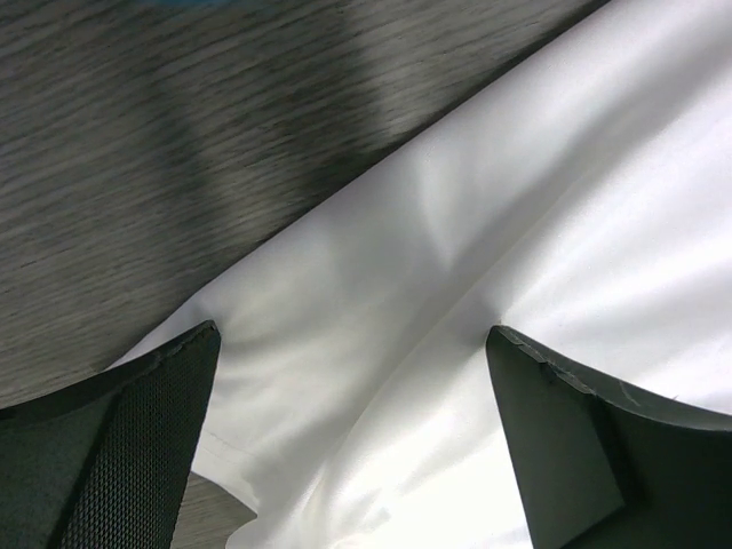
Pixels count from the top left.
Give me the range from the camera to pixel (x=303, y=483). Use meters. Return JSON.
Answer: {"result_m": 0.187}
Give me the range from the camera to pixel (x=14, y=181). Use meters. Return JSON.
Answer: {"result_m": 0.125}
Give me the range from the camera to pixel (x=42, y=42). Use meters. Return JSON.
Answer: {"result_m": 0.110}
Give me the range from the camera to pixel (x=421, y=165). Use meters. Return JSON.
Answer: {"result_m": 0.128}
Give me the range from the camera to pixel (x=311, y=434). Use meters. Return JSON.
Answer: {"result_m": 0.174}
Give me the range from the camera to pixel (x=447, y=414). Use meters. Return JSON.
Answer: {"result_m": 0.163}
